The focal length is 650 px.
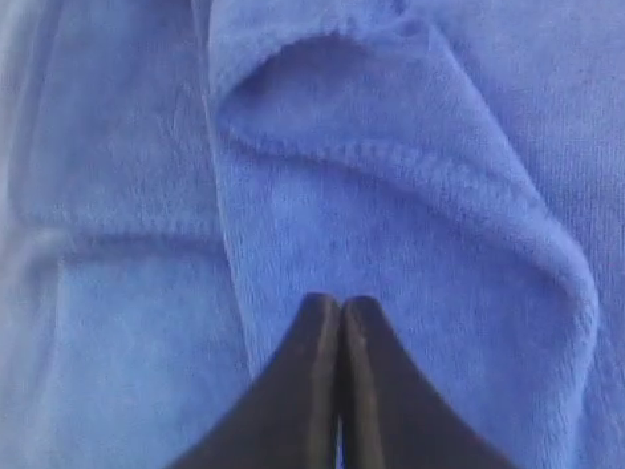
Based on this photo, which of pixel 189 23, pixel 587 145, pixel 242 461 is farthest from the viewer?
pixel 189 23

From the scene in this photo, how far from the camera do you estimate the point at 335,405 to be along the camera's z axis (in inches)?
3.70

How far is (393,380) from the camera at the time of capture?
0.290 ft

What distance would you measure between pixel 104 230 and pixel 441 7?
0.132 meters

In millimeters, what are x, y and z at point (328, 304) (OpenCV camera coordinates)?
(3, 12, 112)

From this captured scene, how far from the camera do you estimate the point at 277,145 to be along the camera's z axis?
0.195 m

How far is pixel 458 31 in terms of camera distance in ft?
0.632

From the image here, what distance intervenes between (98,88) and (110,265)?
6.5cm

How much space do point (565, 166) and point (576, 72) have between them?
0.089 ft

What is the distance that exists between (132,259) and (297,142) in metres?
0.073

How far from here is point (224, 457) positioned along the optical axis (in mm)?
71

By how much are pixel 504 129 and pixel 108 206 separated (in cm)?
13.3

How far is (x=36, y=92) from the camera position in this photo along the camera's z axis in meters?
0.246

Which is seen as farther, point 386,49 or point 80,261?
point 80,261

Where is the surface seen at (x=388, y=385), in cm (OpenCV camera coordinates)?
(1.0, 2.0, 8.7)

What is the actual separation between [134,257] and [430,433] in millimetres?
165

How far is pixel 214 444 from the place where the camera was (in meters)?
0.074

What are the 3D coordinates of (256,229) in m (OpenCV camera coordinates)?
(-0.016, -0.002, 0.195)

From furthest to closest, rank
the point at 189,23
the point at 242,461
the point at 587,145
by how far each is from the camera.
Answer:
the point at 189,23 → the point at 587,145 → the point at 242,461

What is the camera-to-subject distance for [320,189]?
0.196m

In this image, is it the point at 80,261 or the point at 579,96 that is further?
the point at 80,261

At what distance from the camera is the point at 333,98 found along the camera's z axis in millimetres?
196

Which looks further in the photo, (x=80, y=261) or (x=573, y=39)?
(x=80, y=261)
